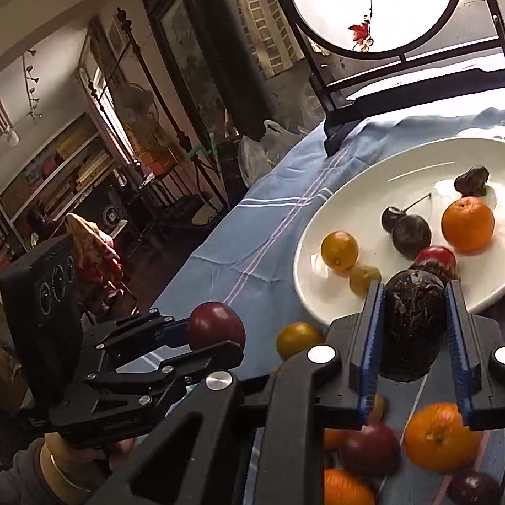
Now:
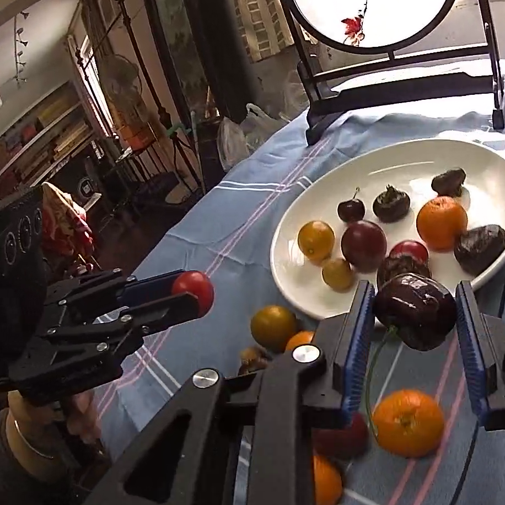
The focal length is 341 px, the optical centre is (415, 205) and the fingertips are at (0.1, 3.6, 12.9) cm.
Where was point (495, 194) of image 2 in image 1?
out of view
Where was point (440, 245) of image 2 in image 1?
[467, 248]
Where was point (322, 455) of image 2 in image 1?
[353, 474]
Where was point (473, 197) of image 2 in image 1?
[498, 195]
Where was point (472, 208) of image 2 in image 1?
[499, 206]
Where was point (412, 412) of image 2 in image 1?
[446, 428]
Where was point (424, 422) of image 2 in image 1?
[458, 438]
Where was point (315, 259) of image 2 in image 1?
[341, 271]
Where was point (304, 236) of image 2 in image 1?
[328, 247]
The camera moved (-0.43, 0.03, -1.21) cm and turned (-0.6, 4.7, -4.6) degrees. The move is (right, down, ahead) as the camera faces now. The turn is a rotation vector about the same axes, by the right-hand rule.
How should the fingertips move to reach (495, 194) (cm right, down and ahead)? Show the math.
Same point in image 1: out of view, so can't triangulate
Depth by eye ≈ 33.5 cm
Right of the camera ≈ 8.0 cm
Down from the camera ≈ -1.0 cm
From the fingertips = (right, down, depth) - fingertips = (8.0, -1.0, 33.5) - (0.1, 3.6, 12.9) = (7.9, -4.6, 20.6) cm
Would the fingertips close on that exact spot? no
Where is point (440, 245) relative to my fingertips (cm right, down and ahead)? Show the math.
Same point in image 1: (467, 248)
Lens distortion: small
With the camera's turn undone = (467, 248) rotated by (0.6, -4.7, 4.6) degrees = (435, 247)
Shift in x = 435 - 440 = -5 px, too small to triangulate
Depth by eye ≈ 29.3 cm
Right of the camera = (x - centre x) · depth / focal length = (440 - 415) · 29.3 / 341 = 2.1 cm
Down from the camera = (y - centre y) · depth / focal length = (245 - 205) · 29.3 / 341 = 3.4 cm
From the fingertips = (right, down, depth) - fingertips = (2.1, 3.4, 29.3) - (0.1, 3.6, 12.9) = (2.0, -0.2, 16.4) cm
Would the fingertips close on that exact spot? no
